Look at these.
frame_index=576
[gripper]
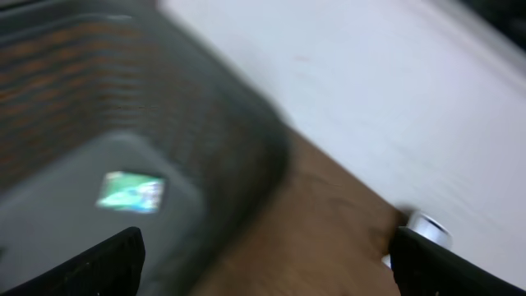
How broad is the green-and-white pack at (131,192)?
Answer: About 6.3 centimetres
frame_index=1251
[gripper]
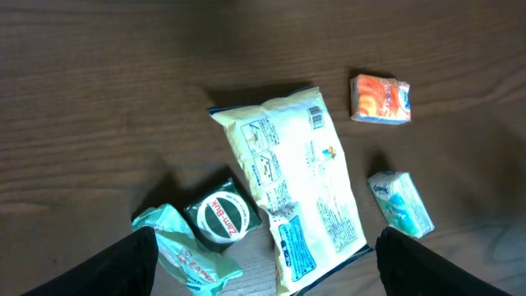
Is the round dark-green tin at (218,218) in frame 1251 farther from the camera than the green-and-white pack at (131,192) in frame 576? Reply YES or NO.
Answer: NO
